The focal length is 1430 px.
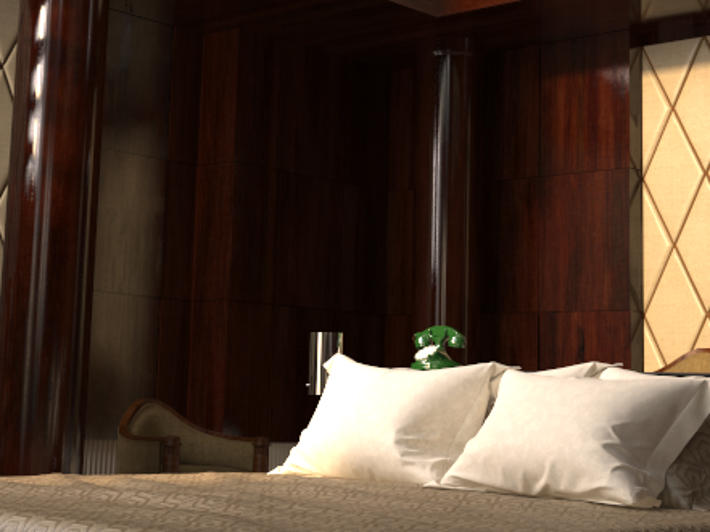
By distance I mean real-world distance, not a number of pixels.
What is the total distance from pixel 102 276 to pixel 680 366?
2403 mm

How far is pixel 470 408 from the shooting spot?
3.23 metres

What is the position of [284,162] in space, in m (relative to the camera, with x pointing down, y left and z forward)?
(-0.47, 0.32, 6.49)

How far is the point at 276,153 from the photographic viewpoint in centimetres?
646

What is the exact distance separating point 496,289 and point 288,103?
1272mm

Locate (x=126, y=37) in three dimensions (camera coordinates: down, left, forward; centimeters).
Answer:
(-99, 100, 613)

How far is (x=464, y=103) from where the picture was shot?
6405mm

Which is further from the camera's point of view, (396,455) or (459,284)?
(459,284)

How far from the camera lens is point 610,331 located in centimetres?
616

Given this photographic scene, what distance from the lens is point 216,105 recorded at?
6367mm

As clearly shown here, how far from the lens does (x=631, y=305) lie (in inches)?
241

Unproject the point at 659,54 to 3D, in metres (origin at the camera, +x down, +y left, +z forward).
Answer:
(-0.92, -1.32, 6.21)

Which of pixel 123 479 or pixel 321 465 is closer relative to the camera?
pixel 123 479

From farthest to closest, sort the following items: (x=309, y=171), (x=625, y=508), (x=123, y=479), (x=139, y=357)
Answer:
(x=309, y=171) → (x=139, y=357) → (x=123, y=479) → (x=625, y=508)

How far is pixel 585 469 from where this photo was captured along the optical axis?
9.24ft

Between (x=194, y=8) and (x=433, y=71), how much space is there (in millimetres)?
1138

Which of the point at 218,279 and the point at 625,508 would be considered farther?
the point at 218,279

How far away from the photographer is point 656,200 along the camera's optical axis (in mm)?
6170

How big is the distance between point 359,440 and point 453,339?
97 centimetres

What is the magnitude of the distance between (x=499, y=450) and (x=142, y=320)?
3.41m

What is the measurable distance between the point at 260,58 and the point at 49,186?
6.34 feet

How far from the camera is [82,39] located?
188 inches

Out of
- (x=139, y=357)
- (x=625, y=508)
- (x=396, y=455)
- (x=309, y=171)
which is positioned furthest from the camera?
(x=309, y=171)
